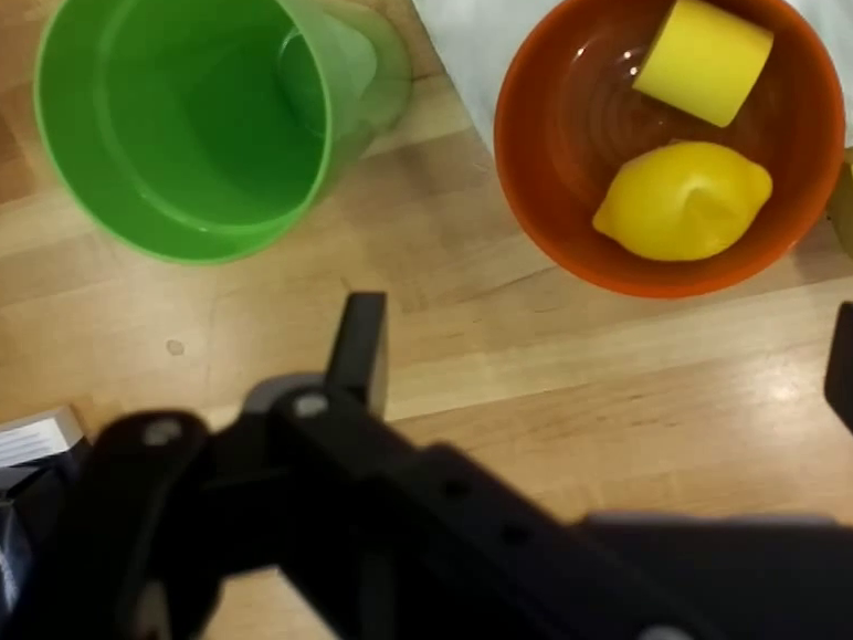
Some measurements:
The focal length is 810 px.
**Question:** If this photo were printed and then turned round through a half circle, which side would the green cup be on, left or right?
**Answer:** right

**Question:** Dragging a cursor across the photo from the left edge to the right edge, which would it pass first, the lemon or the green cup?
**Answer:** the green cup

